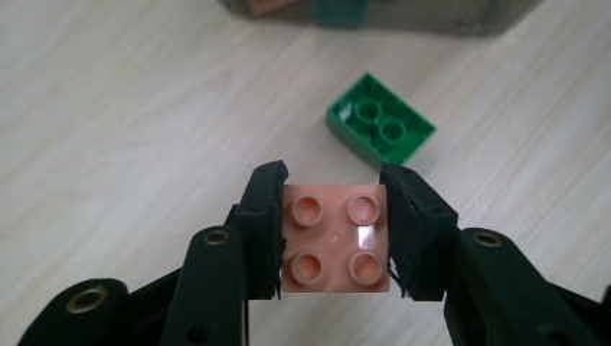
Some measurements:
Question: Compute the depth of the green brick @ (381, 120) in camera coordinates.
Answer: 17.3 centimetres.

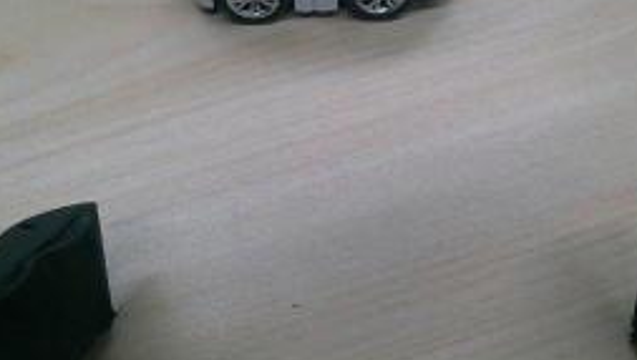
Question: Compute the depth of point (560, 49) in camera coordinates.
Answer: 12.4 centimetres.

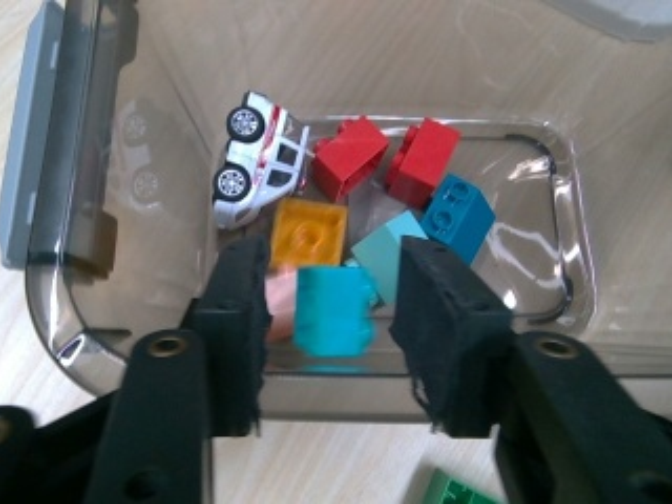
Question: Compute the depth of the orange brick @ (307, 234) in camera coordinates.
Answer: 21.1 centimetres.

